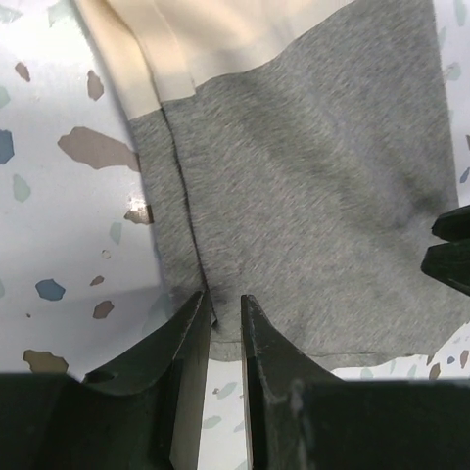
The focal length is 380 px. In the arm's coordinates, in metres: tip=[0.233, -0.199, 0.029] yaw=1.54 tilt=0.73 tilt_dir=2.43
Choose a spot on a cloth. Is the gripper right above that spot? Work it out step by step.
Cloth: pixel (289, 121)
Going straight down, the gripper lands at: (210, 288)
Gap right in the image ~ 0.030 m
Gap up in the image ~ 0.067 m
Image right, in the arm's axes = (cos(yaw), sin(yaw)) = (cos(1.54), sin(1.54)) = (0.031, 1.000)
Image up, in the arm's axes = (-sin(yaw), cos(yaw)) = (-1.000, 0.031)
Move = gap right * image right + gap up * image up = 0.030 * (0.031, 1.000) + 0.067 * (-1.000, 0.031) = (-0.066, 0.032) m
Goal = tip + move = (0.233, -0.199) + (-0.066, 0.032) = (0.167, -0.167) m
Distance to move = sqrt((-0.066)**2 + 0.032**2) = 0.073 m
Lined up (within 0.02 m)? 0.073 >= 0.02, so no
